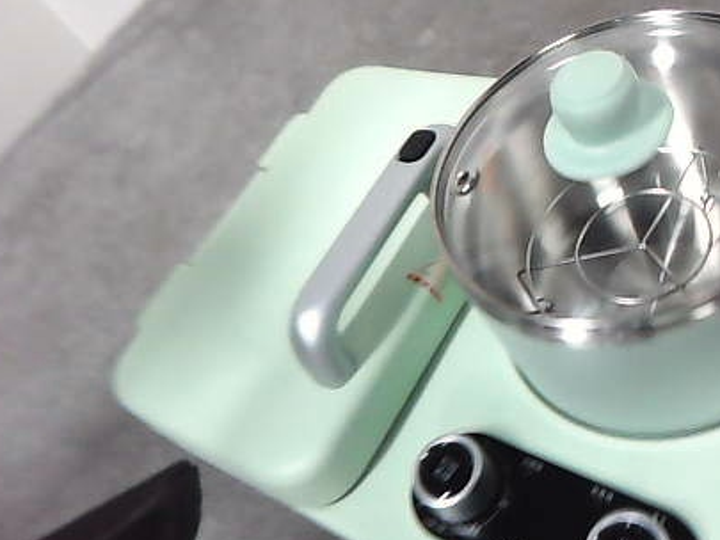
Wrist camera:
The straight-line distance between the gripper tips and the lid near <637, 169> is eight inches.
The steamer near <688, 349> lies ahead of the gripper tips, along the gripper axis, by six inches.
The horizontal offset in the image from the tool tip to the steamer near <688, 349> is three inches right.
